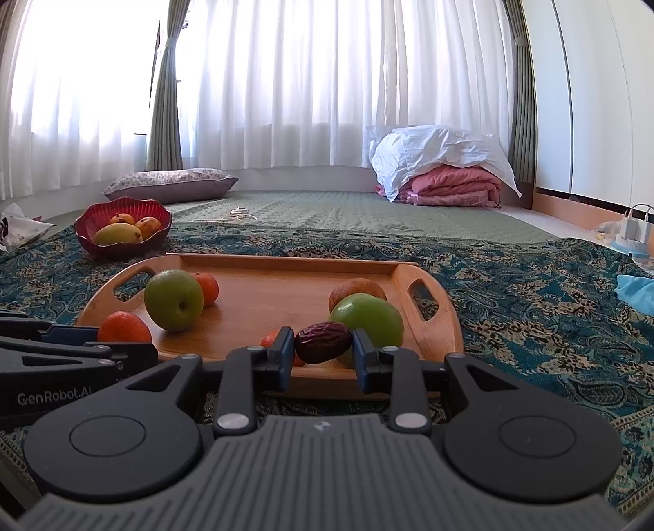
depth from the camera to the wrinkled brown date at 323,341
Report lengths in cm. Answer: 13.3cm.
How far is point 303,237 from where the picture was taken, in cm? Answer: 63.7cm.
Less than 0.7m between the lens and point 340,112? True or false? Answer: False.
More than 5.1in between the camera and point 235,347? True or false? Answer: True.
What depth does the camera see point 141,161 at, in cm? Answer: 156.8cm.
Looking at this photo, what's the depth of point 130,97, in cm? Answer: 136.3cm.
